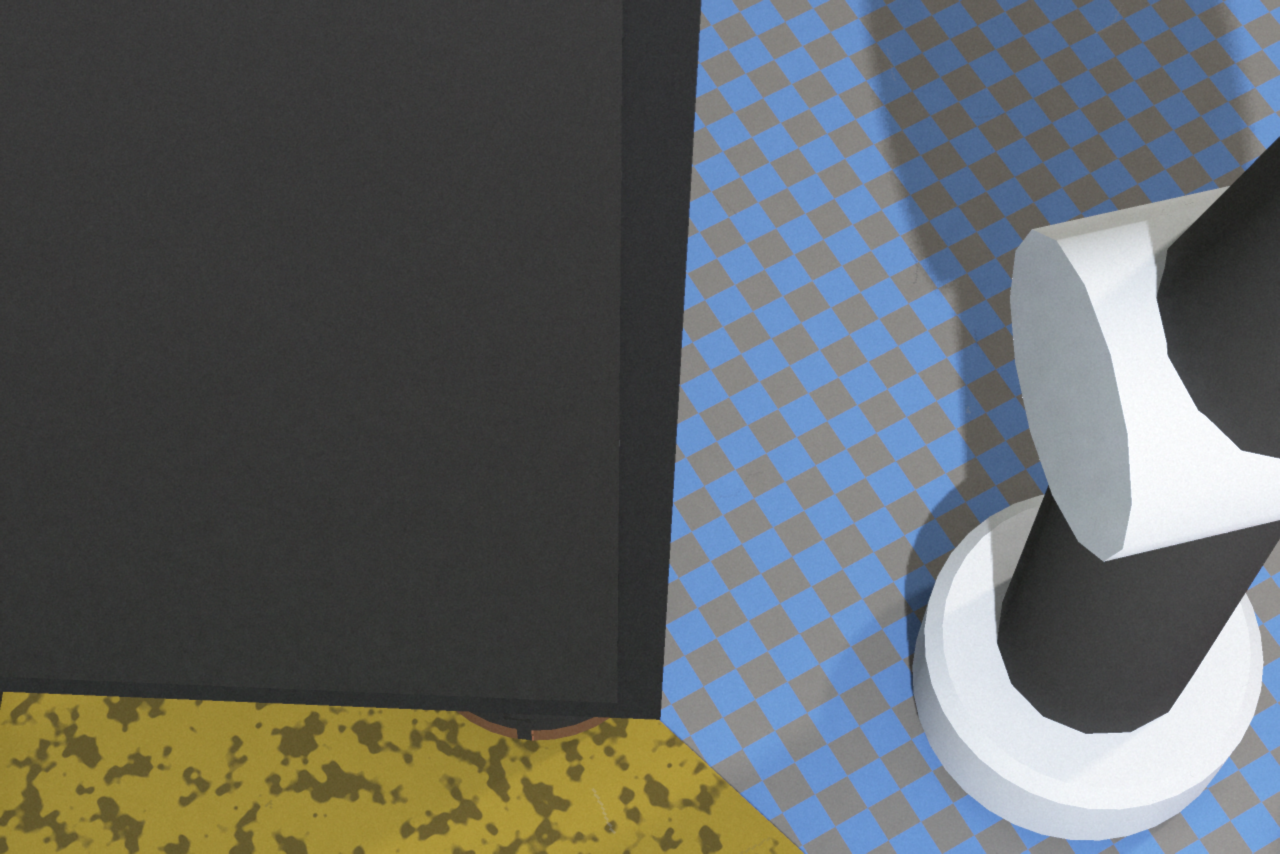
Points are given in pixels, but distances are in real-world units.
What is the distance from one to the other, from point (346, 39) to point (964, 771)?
0.368 m

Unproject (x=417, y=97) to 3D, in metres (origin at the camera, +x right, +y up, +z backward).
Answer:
(-0.027, 0.040, -0.301)

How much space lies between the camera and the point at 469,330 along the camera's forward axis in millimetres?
356

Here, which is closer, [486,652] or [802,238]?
[486,652]

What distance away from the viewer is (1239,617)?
611mm

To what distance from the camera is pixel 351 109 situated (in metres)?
0.304

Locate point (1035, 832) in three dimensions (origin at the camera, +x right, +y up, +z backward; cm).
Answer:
(10.0, -10.2, -62.3)

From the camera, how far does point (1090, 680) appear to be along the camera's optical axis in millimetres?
569

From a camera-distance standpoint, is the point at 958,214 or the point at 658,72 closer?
the point at 658,72

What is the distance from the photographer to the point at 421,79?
11.71 inches

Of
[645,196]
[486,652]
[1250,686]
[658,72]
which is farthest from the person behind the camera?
[1250,686]

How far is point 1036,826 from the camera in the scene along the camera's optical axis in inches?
24.22

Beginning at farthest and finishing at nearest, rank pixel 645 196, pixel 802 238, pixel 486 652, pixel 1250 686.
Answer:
pixel 802 238, pixel 1250 686, pixel 486 652, pixel 645 196

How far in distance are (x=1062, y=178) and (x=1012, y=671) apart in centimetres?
17.1

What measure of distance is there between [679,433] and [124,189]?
356 mm

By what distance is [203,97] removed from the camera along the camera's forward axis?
0.303 metres

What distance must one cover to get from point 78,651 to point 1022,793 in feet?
0.776

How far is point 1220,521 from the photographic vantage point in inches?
17.84

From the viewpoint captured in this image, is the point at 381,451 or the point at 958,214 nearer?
the point at 381,451

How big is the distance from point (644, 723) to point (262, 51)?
1.193 feet

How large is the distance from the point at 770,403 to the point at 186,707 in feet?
0.577

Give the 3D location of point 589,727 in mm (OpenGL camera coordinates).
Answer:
(-13, -76, -625)

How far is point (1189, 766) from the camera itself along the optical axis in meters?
0.595
